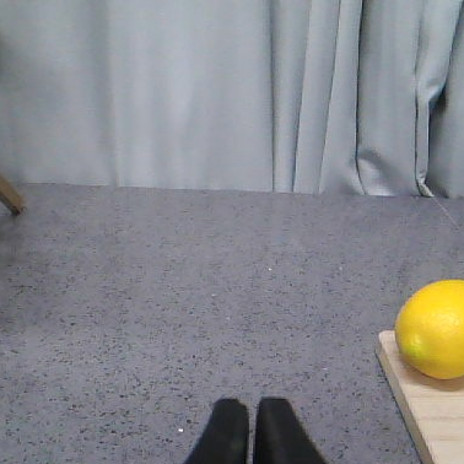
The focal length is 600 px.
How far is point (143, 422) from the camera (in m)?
0.401
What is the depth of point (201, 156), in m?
0.745
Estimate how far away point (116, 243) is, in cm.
62.0
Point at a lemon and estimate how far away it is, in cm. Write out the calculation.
Pixel: (451, 322)
Edge pixels: (450, 280), (450, 378)
Size in the image = 378 - 280 = 98 px
Physical size: about 6.7 cm
Distance = focal length * physical size / size in the image = 600 * 6.7 / 98 = 41.0 cm
